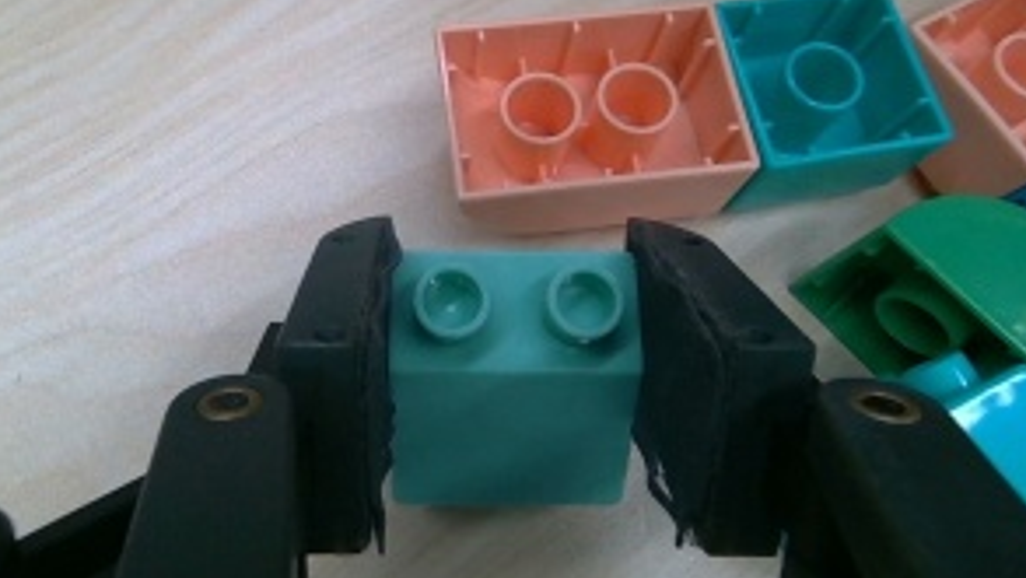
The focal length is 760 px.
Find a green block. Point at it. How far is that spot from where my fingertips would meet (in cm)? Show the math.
Where the fingertips would meet: pixel (508, 296), depth ≈ 11.4 cm
Green block: pixel (513, 324), depth ≈ 9.0 cm
Ahead = object depth - fingertip depth = 9.0 - 11.4 = -2.4 cm
Right of the fingertips ≈ -0.1 cm
Down from the fingertips ≈ 0.2 cm
Total distance = sqrt(ahead^2 + right^2 + down^2) = sqrt((-2.4)^2 + (-0.1)^2 + 0.2^2) = 2.4 cm
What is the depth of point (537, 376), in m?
0.086
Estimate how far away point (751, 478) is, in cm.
7.3
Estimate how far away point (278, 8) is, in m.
0.155
